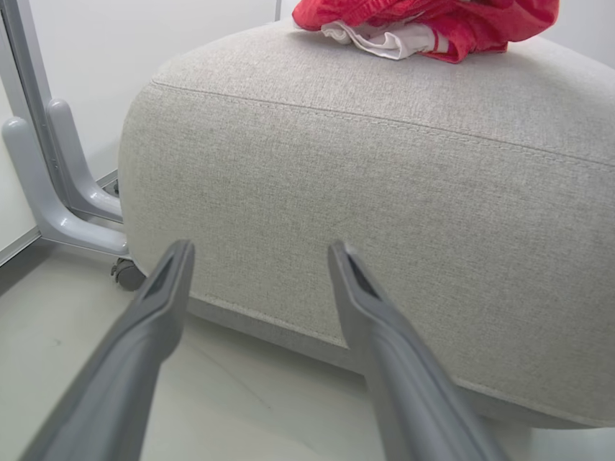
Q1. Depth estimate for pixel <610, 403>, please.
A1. 0.302 meters.

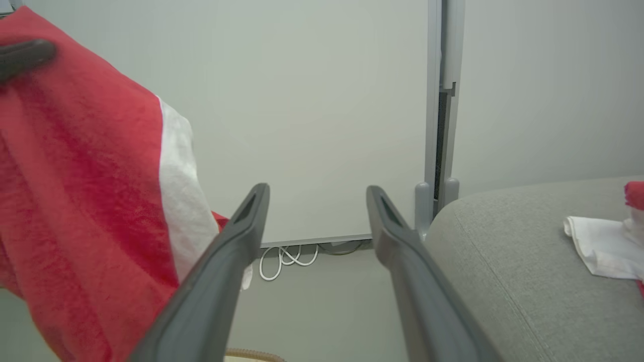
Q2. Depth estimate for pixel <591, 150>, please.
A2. 0.635 meters.

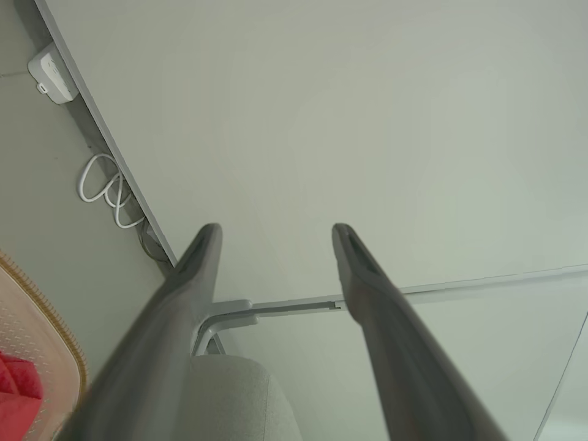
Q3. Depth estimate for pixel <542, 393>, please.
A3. 1.163 meters.

